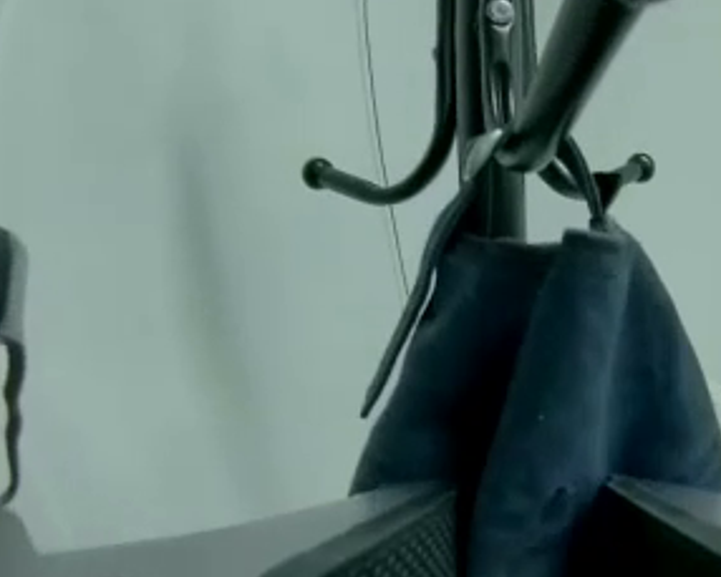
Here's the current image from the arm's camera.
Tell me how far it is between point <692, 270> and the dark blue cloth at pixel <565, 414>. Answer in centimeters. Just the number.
124.2
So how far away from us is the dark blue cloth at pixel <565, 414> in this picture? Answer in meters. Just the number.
0.082
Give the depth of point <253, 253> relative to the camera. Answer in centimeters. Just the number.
71.5
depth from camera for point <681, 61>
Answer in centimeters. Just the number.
81.2
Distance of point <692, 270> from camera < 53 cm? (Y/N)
N
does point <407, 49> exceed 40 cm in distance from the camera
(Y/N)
Y
